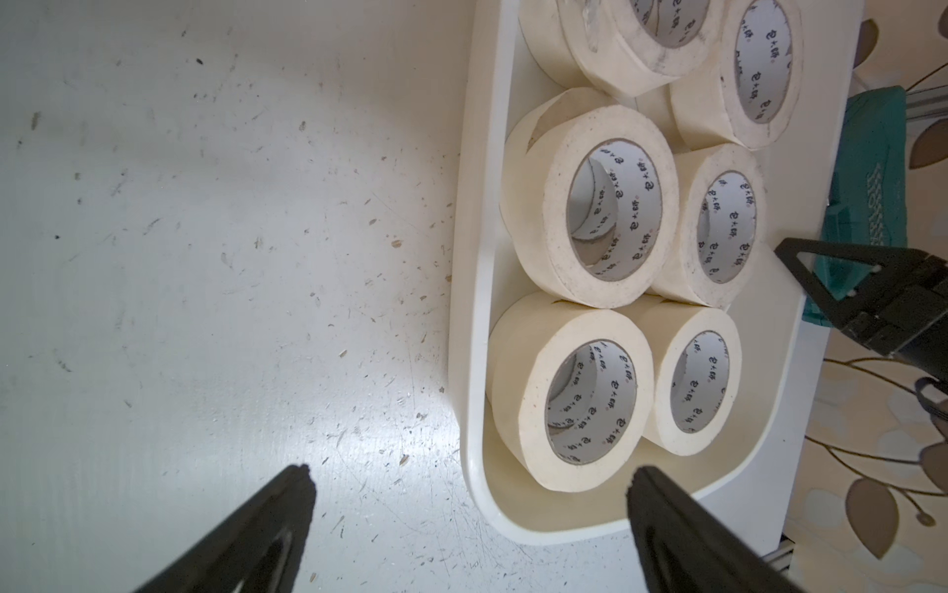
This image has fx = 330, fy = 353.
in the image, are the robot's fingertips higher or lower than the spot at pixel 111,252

In the image, the robot's fingertips appear lower than the spot at pixel 111,252.

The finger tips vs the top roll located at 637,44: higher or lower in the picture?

The finger tips are lower in the picture.

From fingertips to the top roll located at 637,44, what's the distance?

The distance from the fingertips to the top roll located at 637,44 is 23.1 cm.

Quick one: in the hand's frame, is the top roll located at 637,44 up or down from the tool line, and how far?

The up/down move of the end effector in its own frame that lines it up with the top roll located at 637,44 is 12.3 cm up.

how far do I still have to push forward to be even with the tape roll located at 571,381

The fingertips would draw level with the tape roll located at 571,381 after a forward move of 17.1 cm.

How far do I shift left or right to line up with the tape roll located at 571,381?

The left/right displacement of the tape roll located at 571,381 relative to the tool tip is 8.9 cm right.

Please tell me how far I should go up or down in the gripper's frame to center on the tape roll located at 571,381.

In the gripper frame, the vertical correction needed to align with the tape roll located at 571,381 is 11.2 cm down.

